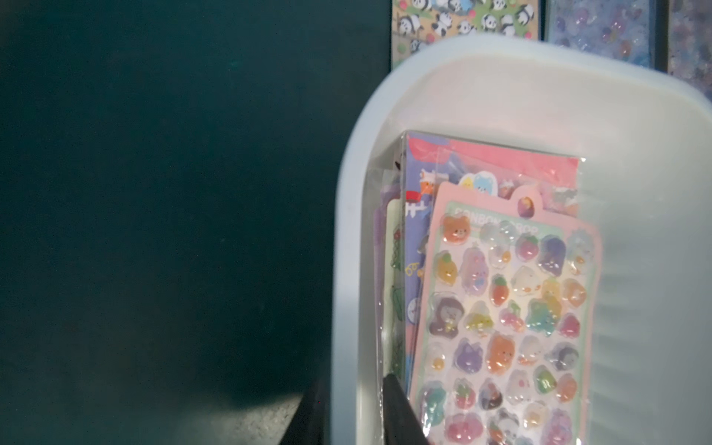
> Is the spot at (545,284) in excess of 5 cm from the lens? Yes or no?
Yes
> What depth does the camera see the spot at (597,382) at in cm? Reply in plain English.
Around 11.8 cm.
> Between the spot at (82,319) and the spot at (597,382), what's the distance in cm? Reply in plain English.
approx 22.9 cm
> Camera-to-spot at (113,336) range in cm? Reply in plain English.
It's about 10.2 cm away.
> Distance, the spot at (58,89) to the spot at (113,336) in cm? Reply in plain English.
I get 9.5 cm.
